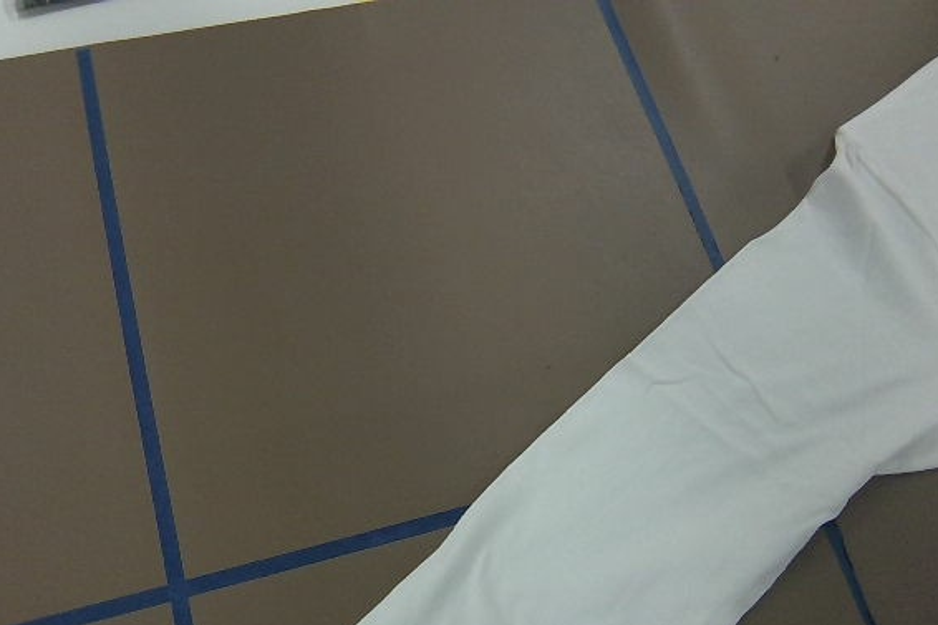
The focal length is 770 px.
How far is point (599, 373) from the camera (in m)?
0.512
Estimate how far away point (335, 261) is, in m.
0.522
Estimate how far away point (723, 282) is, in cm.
53.9
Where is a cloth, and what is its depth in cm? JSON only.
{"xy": [622, 546], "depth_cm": 47.4}
